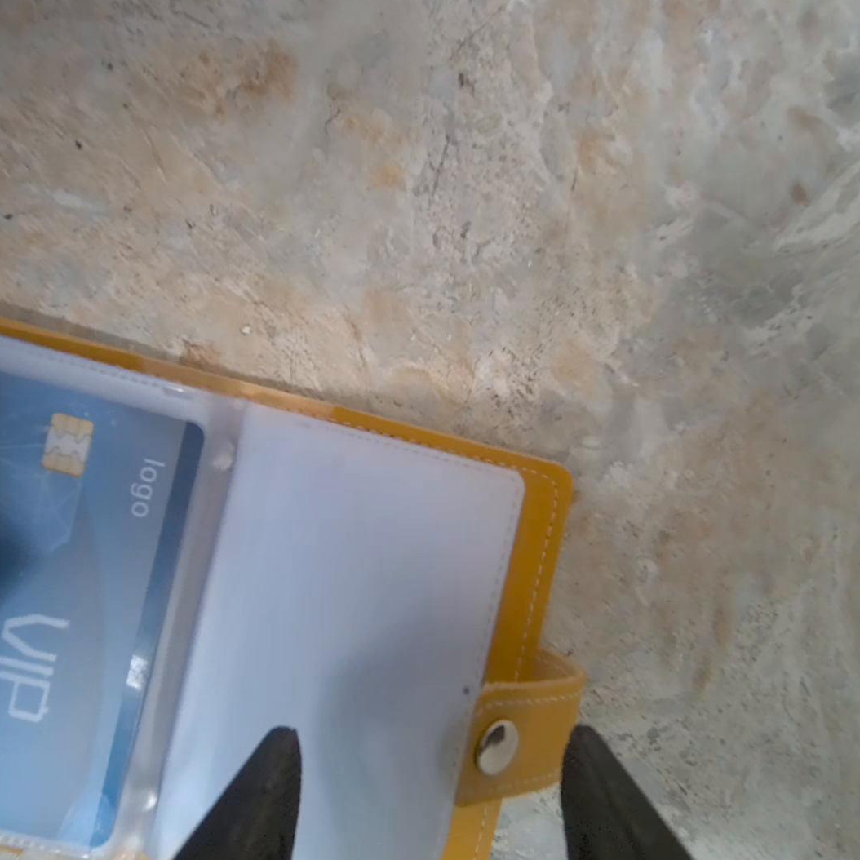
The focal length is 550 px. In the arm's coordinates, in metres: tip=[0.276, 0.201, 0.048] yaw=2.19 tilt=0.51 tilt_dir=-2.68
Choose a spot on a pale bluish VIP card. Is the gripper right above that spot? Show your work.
Pale bluish VIP card: at (54, 474)
Spot straight below the gripper: (403, 694)
Error right in the image ≈ -0.072 m
Error up in the image ≈ 0.047 m
Image right, in the arm's axes = (cos(yaw), sin(yaw)) = (cos(2.19), sin(2.19)) = (-0.580, 0.814)
Image up, in the arm's axes = (-sin(yaw), cos(yaw)) = (-0.814, -0.580)
Move = error right × image right + error up × image up = -0.072 × (-0.580, 0.814) + 0.047 × (-0.814, -0.580) = (0.004, -0.086) m
Goal = tip + move = (0.276, 0.201) + (0.004, -0.086) = (0.280, 0.115) m
Distance to move = √(0.004² + (-0.086)²) = 0.086 m
Lined up (within 0.02 m)? 0.086 ≥ 0.02, so no
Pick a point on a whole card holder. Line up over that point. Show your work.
Whole card holder: at (353, 565)
Spot straight below the gripper: (403, 694)
Error right in the image ≈ -0.012 m
Error up in the image ≈ 0.027 m
Image right, in the arm's axes = (cos(yaw), sin(yaw)) = (cos(2.19), sin(2.19)) = (-0.580, 0.814)
Image up, in the arm's axes = (-sin(yaw), cos(yaw)) = (-0.814, -0.580)
Move = error right × image right + error up × image up = -0.012 × (-0.580, 0.814) + 0.027 × (-0.814, -0.580) = (-0.015, -0.025) m
Goal = tip + move = (0.276, 0.201) + (-0.015, -0.025) = (0.261, 0.176) m
Distance to move = √((-0.015)² + (-0.025)²) = 0.029 m
Lined up already (within 0.02 m)? 0.029 ≥ 0.02, so no
